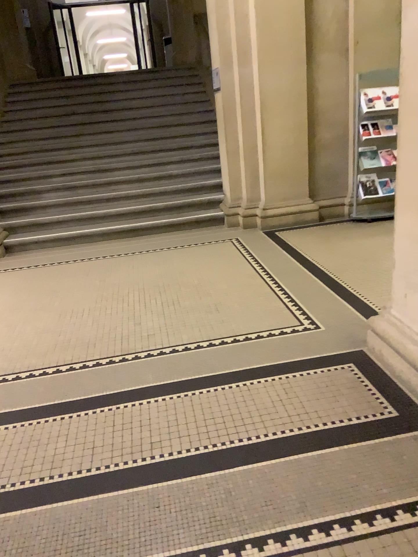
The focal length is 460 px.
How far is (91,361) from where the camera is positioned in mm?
2891

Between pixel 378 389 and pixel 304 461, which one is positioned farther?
pixel 378 389

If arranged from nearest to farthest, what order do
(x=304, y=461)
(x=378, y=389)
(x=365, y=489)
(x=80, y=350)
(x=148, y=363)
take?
(x=365, y=489), (x=304, y=461), (x=378, y=389), (x=148, y=363), (x=80, y=350)

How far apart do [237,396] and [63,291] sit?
7.56ft

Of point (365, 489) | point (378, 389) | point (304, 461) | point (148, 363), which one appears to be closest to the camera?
point (365, 489)

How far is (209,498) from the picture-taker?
1.78 metres

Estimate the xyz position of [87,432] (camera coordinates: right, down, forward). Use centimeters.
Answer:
(-58, 77, 222)

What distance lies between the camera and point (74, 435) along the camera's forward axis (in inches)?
87.2

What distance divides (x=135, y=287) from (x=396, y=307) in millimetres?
2304

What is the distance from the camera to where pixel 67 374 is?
2.77 meters

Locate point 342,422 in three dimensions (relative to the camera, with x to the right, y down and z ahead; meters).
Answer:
(0.61, 0.68, 2.11)

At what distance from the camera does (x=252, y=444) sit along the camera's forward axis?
2035mm

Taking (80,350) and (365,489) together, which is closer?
(365,489)

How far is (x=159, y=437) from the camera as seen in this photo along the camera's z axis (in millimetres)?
2137

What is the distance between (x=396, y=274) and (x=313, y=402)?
0.79 m

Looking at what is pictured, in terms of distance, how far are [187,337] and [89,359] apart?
641 millimetres

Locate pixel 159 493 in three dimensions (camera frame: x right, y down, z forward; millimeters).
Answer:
(-194, 875, 1823)

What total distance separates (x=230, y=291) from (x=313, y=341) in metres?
1.05

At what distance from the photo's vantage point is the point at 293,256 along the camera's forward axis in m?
4.43

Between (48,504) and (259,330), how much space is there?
5.41 feet

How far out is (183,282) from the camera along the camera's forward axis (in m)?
4.04

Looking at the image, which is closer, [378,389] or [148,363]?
[378,389]

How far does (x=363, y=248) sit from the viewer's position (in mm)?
4496
